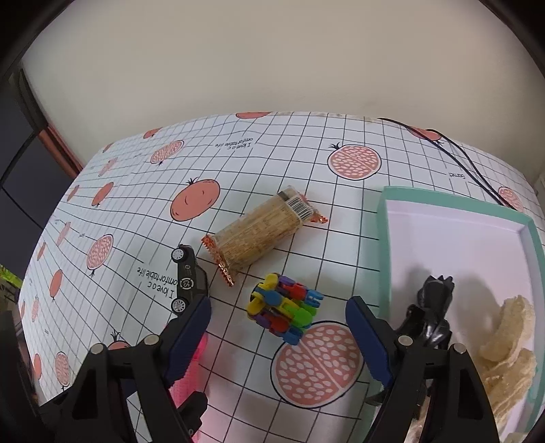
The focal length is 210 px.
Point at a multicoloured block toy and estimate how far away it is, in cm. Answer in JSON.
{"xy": [282, 305], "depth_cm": 12.0}
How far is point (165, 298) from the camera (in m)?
0.177
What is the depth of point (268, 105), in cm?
35.3
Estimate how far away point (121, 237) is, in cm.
23.5
